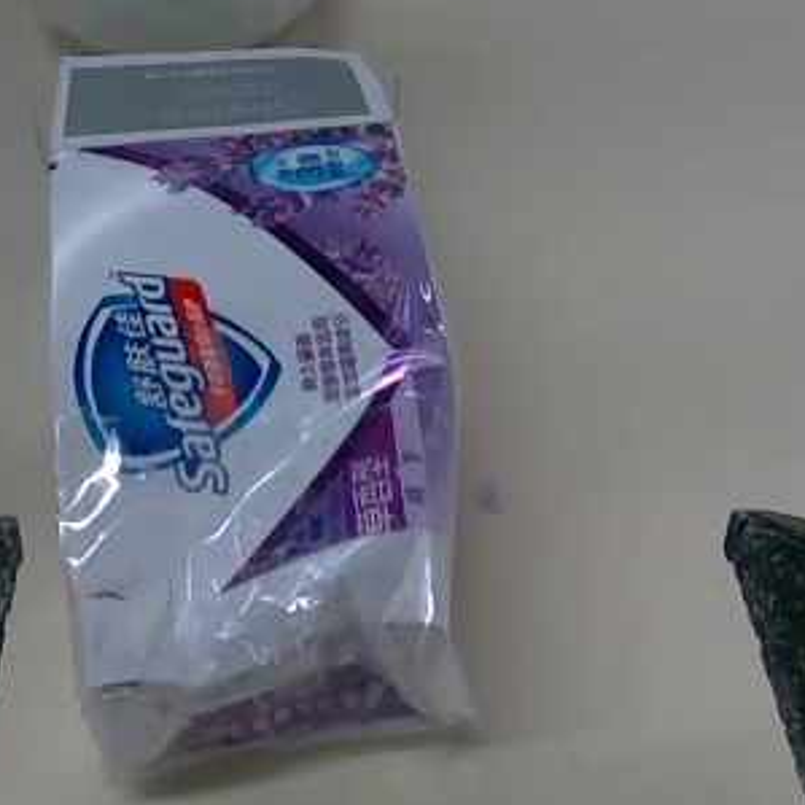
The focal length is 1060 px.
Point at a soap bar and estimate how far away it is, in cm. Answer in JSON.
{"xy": [254, 378], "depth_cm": 14.8}
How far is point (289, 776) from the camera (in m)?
0.14
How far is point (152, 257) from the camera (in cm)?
15.7
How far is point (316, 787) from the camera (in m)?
0.14
